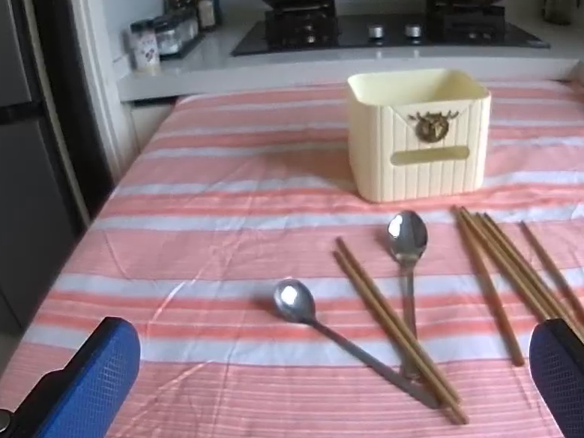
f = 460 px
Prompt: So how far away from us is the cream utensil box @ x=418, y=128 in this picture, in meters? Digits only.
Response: 0.504

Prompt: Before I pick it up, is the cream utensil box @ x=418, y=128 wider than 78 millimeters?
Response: Yes.

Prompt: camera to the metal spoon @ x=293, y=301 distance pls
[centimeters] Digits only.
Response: 39.2

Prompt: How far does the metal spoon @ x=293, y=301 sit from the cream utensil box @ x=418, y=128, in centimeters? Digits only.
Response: 23.7

